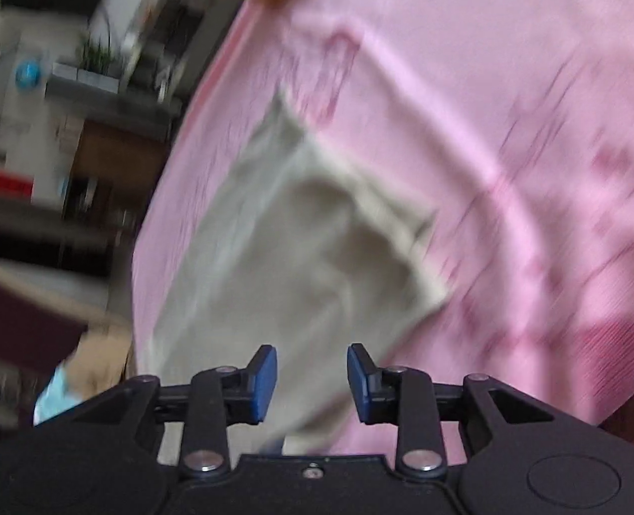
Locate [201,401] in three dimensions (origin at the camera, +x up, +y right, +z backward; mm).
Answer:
(-32, -26, -76)

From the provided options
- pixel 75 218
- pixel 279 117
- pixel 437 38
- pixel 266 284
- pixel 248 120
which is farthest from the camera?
pixel 75 218

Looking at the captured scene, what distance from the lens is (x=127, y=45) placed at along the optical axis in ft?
5.999

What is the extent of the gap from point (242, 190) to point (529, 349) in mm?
314

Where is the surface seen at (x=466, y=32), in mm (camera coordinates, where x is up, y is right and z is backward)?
(143, 95, -192)

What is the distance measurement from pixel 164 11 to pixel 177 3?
0.090m

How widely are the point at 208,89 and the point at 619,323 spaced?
623mm

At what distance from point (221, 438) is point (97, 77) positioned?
2.543 metres

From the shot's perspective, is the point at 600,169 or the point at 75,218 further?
the point at 75,218

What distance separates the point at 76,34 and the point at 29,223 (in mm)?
1897

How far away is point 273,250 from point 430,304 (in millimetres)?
149

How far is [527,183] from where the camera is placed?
15.2 cm

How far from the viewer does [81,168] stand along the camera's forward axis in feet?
6.694

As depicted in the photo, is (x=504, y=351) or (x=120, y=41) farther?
(x=120, y=41)

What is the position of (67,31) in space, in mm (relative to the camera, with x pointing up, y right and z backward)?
(1435, -1559, -1626)

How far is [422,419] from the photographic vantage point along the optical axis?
0.225 feet

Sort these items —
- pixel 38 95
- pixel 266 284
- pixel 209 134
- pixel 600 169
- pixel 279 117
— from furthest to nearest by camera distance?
pixel 38 95 > pixel 209 134 > pixel 279 117 > pixel 266 284 > pixel 600 169

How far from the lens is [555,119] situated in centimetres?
14.3

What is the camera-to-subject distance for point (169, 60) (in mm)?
1995

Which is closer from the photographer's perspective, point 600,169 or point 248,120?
point 600,169

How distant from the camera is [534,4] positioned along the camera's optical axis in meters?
0.153

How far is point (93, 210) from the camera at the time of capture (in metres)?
2.323

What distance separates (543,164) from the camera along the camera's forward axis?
0.147 m
